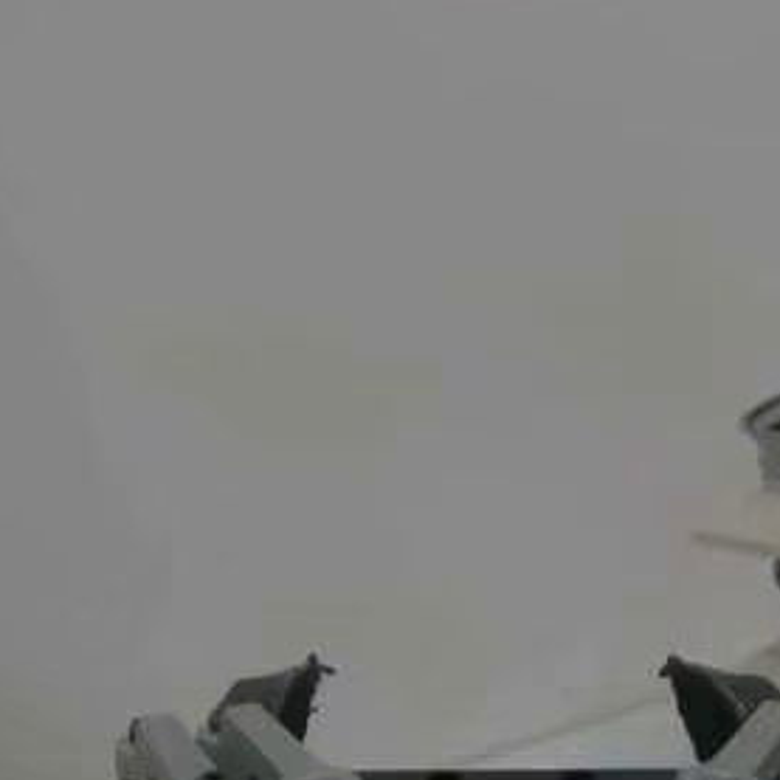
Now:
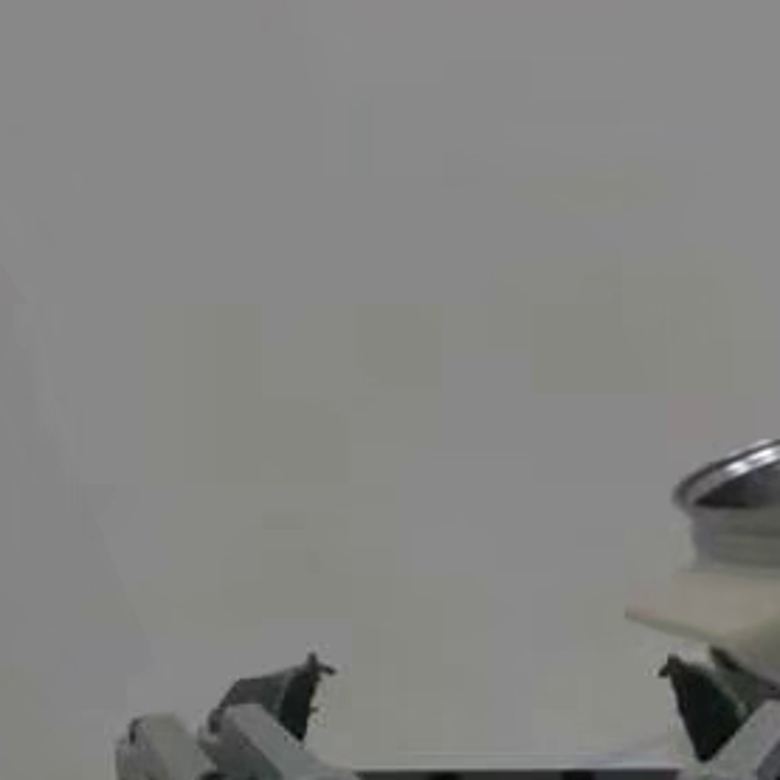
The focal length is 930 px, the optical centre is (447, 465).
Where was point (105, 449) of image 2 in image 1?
[176, 387]
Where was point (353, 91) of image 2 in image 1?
[417, 29]
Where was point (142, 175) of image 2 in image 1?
[210, 117]
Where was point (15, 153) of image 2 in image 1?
[87, 96]
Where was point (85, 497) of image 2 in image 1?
[158, 434]
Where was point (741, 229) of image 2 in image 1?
out of view
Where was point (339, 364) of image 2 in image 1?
[403, 304]
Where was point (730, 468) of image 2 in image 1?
out of view
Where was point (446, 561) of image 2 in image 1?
[507, 500]
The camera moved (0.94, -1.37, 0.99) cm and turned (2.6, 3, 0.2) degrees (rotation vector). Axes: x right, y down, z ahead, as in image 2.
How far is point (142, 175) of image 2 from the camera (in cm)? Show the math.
Match in image 1: (210, 117)
Lens distortion: small
With the camera's turn undone = (210, 117) rotated by (-2.6, -3, -0.2) degrees = (160, 161)
Parallax in x = 160 - 142 = 18 px
Pixels from centre = 160 - 447 = -287 px
Depth = (focal length * move right - pixels from centre * move ahead) / parallax = (930 * 0.94 - (-287) * 0.99) / 18 = (874.2 - (-284.13)) / 18 = 1158.33 / 18 = 64.4 cm
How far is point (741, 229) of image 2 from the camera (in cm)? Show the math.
Match in image 1: out of view, so can't triangulate
Depth by eye: about 69.4 cm
